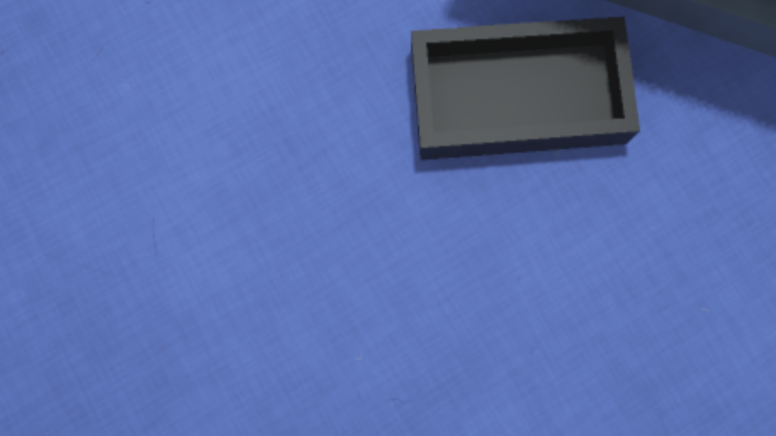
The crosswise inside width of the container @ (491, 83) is 3 cm.
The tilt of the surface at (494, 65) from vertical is 90°.
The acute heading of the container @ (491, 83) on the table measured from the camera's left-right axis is 4°.
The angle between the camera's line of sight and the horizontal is 82°.
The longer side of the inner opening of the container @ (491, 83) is 6 cm.
